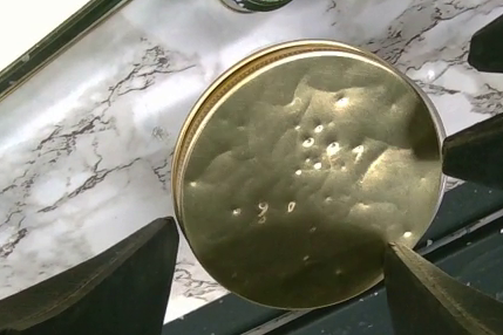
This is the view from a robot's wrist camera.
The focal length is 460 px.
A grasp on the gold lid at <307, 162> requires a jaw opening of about 0.080 m.
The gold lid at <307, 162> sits 0.133 m from the camera.
